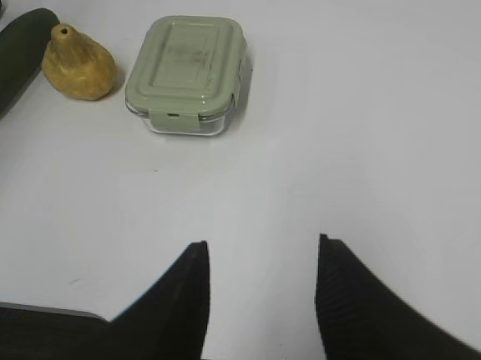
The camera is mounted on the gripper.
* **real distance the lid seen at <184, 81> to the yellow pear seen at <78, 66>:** 115 millimeters.
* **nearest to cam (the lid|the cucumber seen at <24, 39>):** The lid.
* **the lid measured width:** 103 millimeters.
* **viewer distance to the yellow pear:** 413 millimeters.
